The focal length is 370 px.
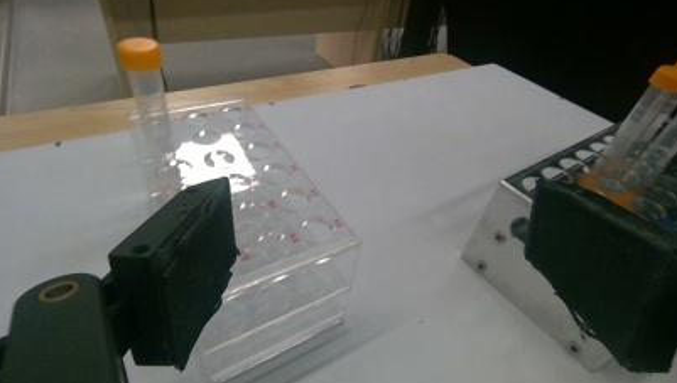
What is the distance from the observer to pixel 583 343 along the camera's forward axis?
21.1 cm

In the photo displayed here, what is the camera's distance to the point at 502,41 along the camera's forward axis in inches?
48.40

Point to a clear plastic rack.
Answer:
[264,235]

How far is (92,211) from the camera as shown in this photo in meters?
0.26

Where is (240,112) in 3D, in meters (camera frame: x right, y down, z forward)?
(-0.067, -0.055, 0.253)

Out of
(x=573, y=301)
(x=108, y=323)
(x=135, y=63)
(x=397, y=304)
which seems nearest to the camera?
(x=108, y=323)

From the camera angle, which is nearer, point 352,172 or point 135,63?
point 135,63

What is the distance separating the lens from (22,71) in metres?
1.77

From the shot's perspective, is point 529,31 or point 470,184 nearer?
point 470,184

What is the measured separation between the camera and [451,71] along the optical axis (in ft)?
1.81

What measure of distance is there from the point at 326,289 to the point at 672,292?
0.499 ft

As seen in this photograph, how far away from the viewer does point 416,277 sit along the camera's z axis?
0.25m

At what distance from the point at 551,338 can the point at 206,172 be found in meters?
0.23

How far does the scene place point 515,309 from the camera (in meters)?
0.24

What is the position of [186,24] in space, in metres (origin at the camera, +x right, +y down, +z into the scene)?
(-0.564, -0.621, 1.361)

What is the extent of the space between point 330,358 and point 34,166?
0.28m

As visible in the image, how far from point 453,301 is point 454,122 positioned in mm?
252

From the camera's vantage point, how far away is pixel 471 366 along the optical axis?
0.681ft
